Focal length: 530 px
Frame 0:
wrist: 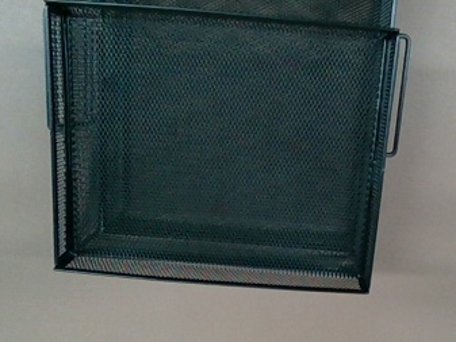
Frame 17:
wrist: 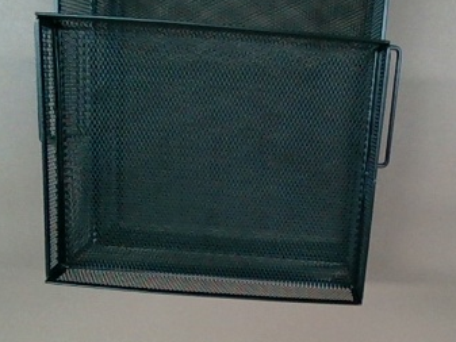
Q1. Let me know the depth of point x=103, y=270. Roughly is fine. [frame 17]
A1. 17 inches

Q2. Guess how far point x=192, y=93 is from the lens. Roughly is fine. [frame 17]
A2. 20 inches

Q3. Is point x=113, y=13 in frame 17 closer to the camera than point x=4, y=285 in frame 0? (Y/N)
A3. Y

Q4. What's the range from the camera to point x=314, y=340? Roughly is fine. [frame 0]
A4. 22 inches

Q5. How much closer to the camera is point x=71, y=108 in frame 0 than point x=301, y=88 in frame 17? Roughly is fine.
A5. 3 inches

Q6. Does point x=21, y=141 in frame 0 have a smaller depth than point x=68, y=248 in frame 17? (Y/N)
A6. N

